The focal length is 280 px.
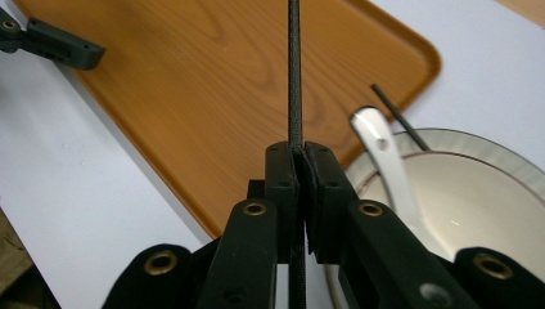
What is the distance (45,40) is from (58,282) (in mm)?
152

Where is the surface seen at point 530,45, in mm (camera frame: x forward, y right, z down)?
(292, 271, -114)

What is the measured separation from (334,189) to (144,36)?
0.266 m

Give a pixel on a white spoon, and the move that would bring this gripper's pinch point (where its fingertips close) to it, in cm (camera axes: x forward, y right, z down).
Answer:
[386, 160], offset (2.4, 4.7, -0.4)

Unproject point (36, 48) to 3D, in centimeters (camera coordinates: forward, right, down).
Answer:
(17.2, -14.6, -6.5)

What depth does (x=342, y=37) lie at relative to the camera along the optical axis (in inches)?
10.98

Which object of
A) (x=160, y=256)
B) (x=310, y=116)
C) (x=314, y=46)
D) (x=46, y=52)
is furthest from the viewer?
(x=314, y=46)

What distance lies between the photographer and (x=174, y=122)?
22.9cm

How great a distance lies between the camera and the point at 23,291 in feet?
0.589

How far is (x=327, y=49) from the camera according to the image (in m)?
0.271

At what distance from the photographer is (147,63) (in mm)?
253

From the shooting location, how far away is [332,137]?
232 millimetres

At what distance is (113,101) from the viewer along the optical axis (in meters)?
0.235

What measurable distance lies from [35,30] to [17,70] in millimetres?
118

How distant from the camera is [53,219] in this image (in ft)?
0.641

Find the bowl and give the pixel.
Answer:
[494,193]

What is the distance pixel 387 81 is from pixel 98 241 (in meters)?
0.269

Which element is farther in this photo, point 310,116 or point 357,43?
point 357,43

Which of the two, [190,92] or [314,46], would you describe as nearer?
[190,92]
